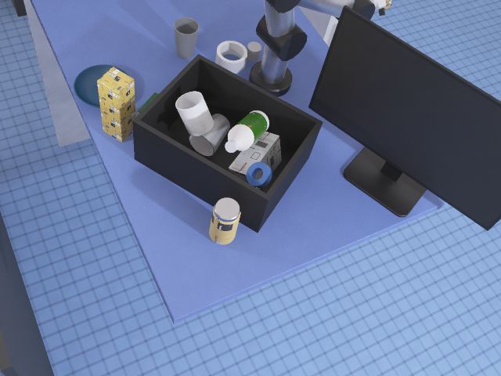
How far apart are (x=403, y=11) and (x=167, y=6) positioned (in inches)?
83.58

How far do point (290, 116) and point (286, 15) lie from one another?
0.873 feet

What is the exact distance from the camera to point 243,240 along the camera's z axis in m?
1.47

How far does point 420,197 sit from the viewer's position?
1619mm

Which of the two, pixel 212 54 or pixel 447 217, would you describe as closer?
pixel 212 54

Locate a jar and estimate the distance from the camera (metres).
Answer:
(225, 221), 1.352 metres

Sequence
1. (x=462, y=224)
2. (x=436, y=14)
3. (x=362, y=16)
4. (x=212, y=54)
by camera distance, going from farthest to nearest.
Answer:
(x=436, y=14) → (x=462, y=224) → (x=212, y=54) → (x=362, y=16)

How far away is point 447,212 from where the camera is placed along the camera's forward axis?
2766 millimetres

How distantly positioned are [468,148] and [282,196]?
493 millimetres

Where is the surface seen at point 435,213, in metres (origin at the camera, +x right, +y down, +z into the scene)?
(0.906, 0.125, 2.753)

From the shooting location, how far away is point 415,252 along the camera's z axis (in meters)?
2.62

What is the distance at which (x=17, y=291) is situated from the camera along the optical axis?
5.986 ft

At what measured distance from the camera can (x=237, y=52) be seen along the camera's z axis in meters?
1.81

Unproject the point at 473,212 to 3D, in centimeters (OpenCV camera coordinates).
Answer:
(59.5, 6.6, 149.8)

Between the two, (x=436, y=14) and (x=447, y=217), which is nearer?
(x=447, y=217)

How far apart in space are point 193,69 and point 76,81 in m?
0.36

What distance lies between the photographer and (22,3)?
2995mm

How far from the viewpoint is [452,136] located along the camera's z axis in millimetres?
1382
